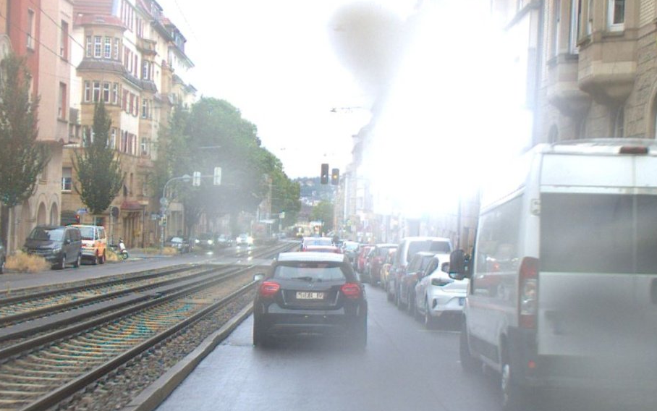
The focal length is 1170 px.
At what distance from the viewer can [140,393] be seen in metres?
12.0

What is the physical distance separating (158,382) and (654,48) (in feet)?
50.5

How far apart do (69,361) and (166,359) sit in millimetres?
1336

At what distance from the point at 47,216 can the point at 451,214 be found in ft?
80.5

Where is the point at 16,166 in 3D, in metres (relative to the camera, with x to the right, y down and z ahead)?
(-12.86, -1.55, 48.02)

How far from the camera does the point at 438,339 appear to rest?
22046 millimetres

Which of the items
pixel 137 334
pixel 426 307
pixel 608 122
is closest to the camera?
pixel 137 334

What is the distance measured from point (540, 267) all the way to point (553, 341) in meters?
0.64

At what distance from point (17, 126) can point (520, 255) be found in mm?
40358

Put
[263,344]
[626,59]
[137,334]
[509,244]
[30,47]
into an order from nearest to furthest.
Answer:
[509,244] < [263,344] < [137,334] < [626,59] < [30,47]

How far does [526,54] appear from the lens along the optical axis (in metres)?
40.6

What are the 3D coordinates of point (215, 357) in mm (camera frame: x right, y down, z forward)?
(-1640, 2081, 16774)

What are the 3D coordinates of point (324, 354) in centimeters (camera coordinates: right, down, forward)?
(-6, 211, 1727)

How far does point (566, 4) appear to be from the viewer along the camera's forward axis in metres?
30.3

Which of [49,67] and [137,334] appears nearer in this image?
[137,334]

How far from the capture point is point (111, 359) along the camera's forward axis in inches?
651

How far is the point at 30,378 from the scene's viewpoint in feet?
45.1

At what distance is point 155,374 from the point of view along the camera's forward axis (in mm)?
13776

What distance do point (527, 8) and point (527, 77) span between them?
2.61 metres

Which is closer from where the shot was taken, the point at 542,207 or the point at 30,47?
the point at 542,207

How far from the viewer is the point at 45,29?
66.5m

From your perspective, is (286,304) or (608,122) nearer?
(286,304)

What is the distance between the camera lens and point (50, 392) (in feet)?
40.8
